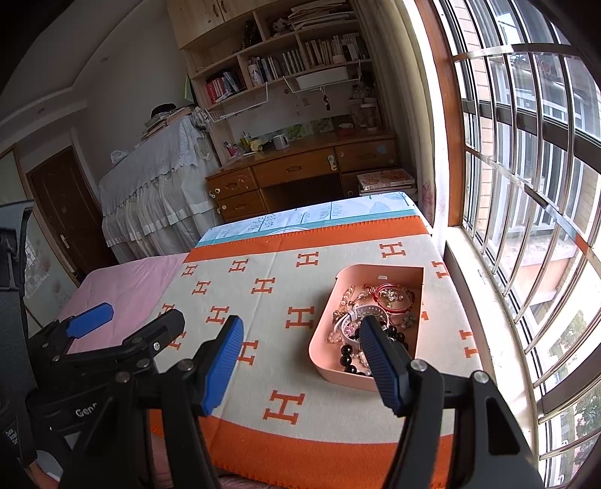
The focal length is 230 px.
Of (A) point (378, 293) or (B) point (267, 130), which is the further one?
(B) point (267, 130)

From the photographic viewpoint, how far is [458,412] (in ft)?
0.188

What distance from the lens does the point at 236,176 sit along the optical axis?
1.320 m

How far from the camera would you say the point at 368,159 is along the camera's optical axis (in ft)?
3.656

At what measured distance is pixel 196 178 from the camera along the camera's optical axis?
55.17 inches

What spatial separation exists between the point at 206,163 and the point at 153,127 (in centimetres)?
65.4

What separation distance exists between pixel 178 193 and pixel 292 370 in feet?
4.833

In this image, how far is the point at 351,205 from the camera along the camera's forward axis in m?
0.626

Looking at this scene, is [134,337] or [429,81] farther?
[429,81]

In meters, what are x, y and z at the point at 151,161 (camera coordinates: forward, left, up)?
(1.400, 1.174, 0.760)

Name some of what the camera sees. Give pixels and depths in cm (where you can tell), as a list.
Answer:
- pink box (327, 352): 29.5 cm
- barred window (526, 226)

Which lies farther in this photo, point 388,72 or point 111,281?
point 111,281

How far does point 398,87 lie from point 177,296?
3.913ft

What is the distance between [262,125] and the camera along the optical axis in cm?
155.9

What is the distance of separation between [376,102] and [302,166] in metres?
0.721

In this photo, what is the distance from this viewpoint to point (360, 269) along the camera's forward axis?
13.94 inches

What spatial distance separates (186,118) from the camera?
1.249 m

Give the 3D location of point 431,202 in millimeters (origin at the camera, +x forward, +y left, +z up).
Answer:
(743, -488, 210)
